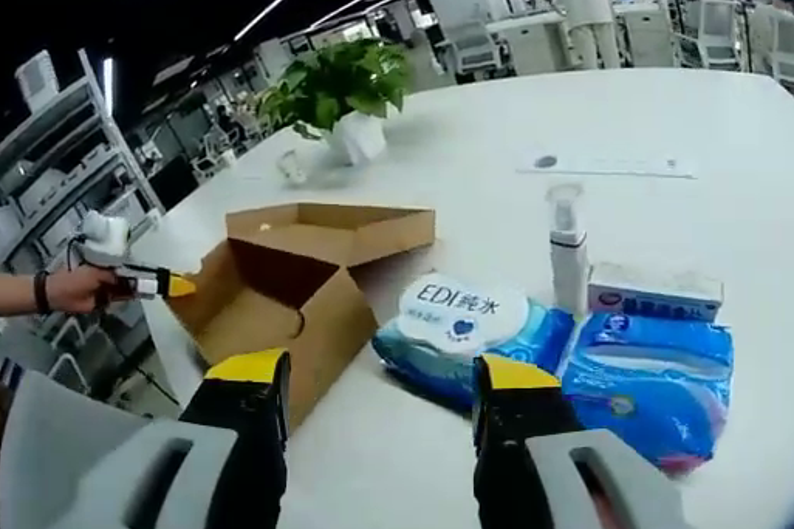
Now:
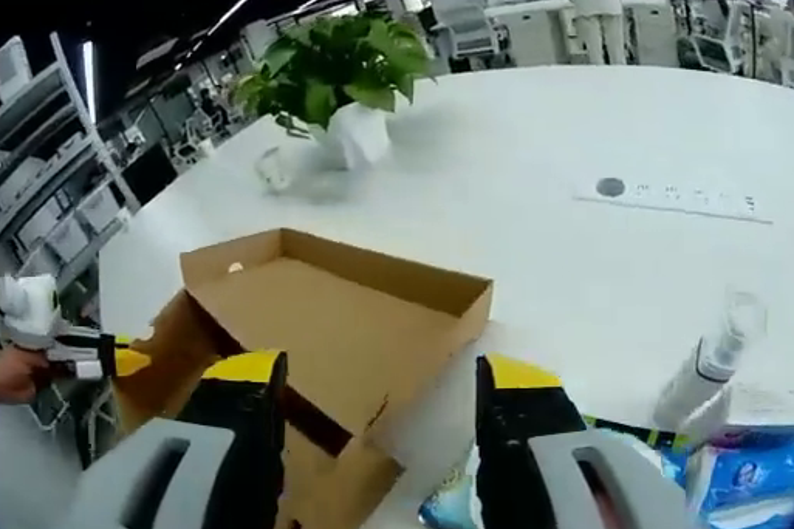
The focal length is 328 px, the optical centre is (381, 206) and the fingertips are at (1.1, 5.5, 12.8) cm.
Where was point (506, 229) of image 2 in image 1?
[462, 193]
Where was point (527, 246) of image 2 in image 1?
[474, 201]
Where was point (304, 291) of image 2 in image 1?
[314, 234]
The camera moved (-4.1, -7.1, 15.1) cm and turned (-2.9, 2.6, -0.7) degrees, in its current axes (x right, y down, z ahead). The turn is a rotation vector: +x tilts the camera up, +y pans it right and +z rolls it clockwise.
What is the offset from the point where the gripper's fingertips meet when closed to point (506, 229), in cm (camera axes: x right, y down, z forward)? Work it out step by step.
Same point in image 1: (462, 193)
Lens distortion: too large to triangulate
Depth ≈ 35.6 cm
Right of the camera ≈ 14.4 cm
Down from the camera ≈ 2.7 cm
Offset = (right, down, depth) - fingertips = (14.4, 2.7, 35.6) - (1.1, 5.5, 12.8) = (13.3, -2.8, 22.8) cm
Would the fingertips close on that exact spot? no
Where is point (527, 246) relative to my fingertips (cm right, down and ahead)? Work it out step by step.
Same point in image 1: (474, 201)
Lens distortion: too large to triangulate
Depth ≈ 32.3 cm
Right of the camera ≈ 15.5 cm
Down from the camera ≈ 4.3 cm
Offset = (right, down, depth) - fingertips = (15.5, 4.3, 32.3) - (1.1, 5.5, 12.8) = (14.4, -1.2, 19.5) cm
Would the fingertips close on that exact spot? no
